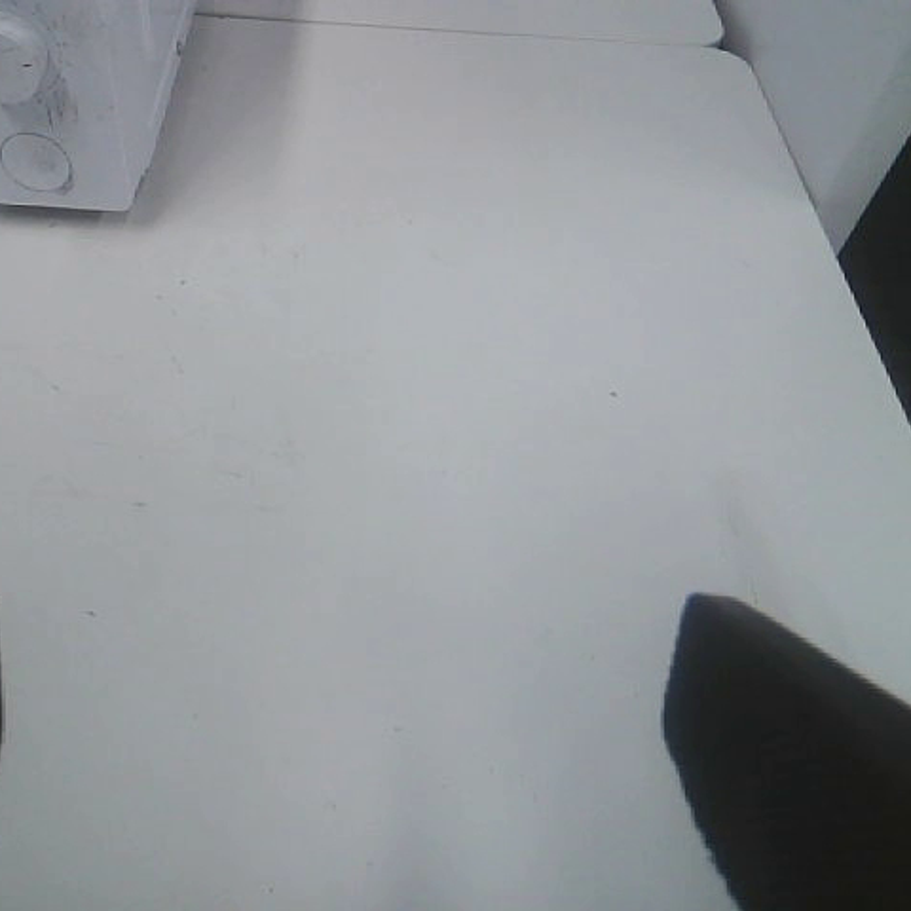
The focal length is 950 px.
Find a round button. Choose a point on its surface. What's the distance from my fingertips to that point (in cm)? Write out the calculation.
Where the fingertips would meet: at (338, 667), depth ≈ 12.0 cm
Round button: at (35, 160), depth ≈ 49.8 cm
Forward = object depth - fingertip depth = 49.8 - 12.0 = 37.8 cm
Right of the fingertips ≈ -15.7 cm
Down from the fingertips ≈ -16.7 cm
Total distance = sqrt(forward^2 + right^2 + down^2) = sqrt(37.8^2 + (-15.7)^2 + (-16.7)^2) = 44.2 cm
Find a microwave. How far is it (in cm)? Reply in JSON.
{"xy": [38, 95], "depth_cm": 46.6}
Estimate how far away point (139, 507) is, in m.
0.42
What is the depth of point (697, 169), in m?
0.61
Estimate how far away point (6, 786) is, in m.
0.34
